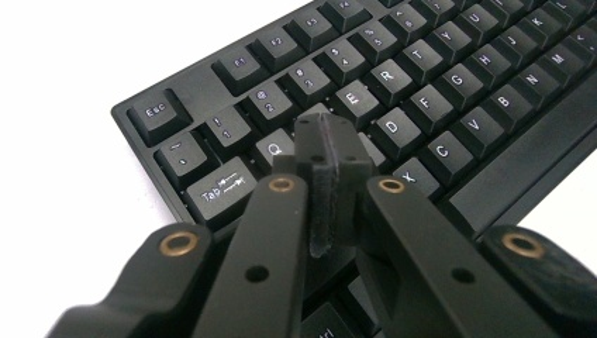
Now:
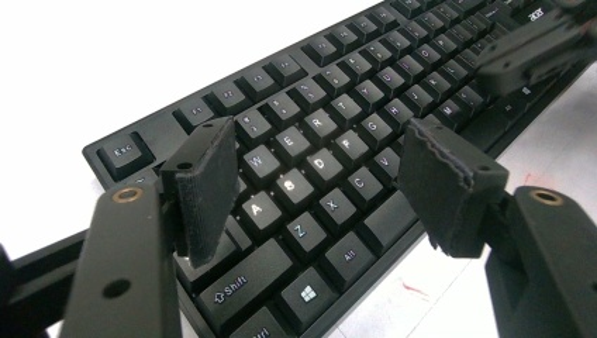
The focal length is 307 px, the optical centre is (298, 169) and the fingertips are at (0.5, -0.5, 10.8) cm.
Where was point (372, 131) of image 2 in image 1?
[457, 86]
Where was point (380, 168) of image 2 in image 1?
[469, 133]
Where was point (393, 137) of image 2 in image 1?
[483, 94]
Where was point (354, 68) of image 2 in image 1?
[431, 7]
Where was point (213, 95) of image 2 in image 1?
[258, 43]
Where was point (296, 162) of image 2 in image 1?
[362, 126]
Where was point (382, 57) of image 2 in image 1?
out of view
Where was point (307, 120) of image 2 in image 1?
[374, 73]
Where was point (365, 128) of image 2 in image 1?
[448, 83]
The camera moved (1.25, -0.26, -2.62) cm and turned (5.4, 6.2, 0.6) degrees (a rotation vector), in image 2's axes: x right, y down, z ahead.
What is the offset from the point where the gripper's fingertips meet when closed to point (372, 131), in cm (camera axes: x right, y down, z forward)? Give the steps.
Match in image 1: (457, 86)
Lens distortion: small
Without the rotation = (457, 86) rotated by (-5.4, -6.2, -0.6) degrees = (414, 118)
Shift in x = 414 - 372 = 42 px
Pixels from centre = 414 - 298 = 116 px
Depth = (focal length * move right - pixels from centre * move ahead) / shift = (307 * 1.25 - 116 * (-2.62)) / 42 = (383.75 - (-303.92)) / 42 = 687.67 / 42 = 16.4 cm
Right of the camera = (x - centre x) * depth / focal length = (372 - 298) * 16.4 / 307 = 4.0 cm
Down from the camera = (y - centre y) * depth / focal length = (131 - 169) * 16.4 / 307 = -2.0 cm
Offset = (right, down, depth) - fingertips = (4.0, -2.0, 16.4) - (0.5, -0.5, 10.8) = (3.5, -1.5, 5.6) cm
Is that point where the fingertips would close? no
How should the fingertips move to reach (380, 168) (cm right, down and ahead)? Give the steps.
Match in image 1: (469, 133)
Lens distortion: small
Without the rotation = (469, 133) rotated by (-5.4, -6.2, -0.6) degrees = (427, 162)
Shift in x = 427 - 380 = 47 px
Pixels from centre = 427 - 298 = 129 px
Depth = (focal length * move right - pixels from centre * move ahead) / shift = (307 * 1.25 - 129 * (-2.62)) / 47 = (383.75 - (-337.98)) / 47 = 721.73 / 47 = 15.4 cm
Right of the camera = (x - centre x) * depth / focal length = (380 - 298) * 15.4 / 307 = 4.1 cm
Down from the camera = (y - centre y) * depth / focal length = (168 - 169) * 15.4 / 307 = -0.1 cm
Offset = (right, down, depth) - fingertips = (4.1, -0.1, 15.4) - (0.5, -0.5, 10.8) = (3.6, 0.4, 4.6) cm
Is that point where the fingertips would close? no
